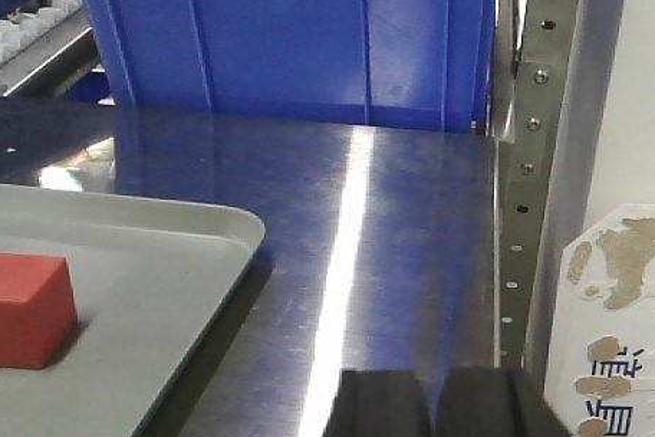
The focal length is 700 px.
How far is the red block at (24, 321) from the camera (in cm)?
29.4
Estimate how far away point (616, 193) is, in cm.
85.0
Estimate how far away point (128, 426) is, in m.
0.266
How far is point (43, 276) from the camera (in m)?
0.294
